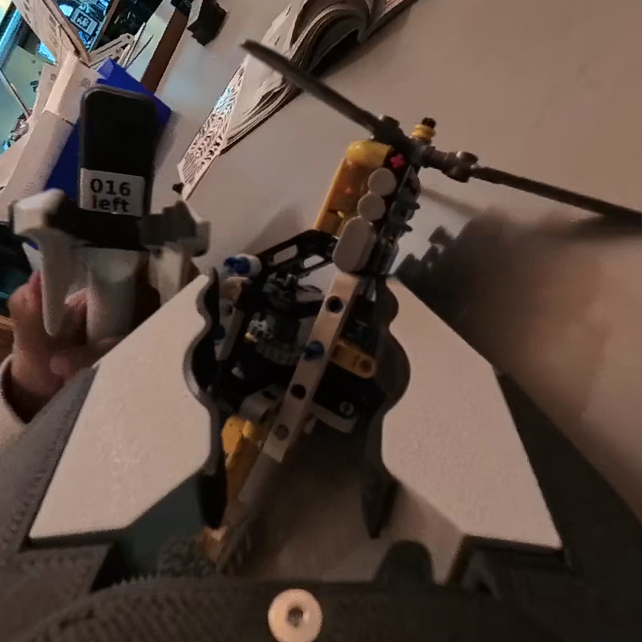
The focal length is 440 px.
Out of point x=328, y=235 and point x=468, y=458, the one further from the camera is point x=328, y=235.
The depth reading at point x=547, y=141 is 16 centimeters.
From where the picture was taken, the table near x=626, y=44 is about 15 centimeters away.
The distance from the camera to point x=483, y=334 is 15 centimeters.
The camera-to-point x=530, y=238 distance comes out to 15 centimeters.
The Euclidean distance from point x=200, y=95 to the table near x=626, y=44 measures 51 centimeters.
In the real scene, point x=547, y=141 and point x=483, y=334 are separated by 7 centimeters, point to point.
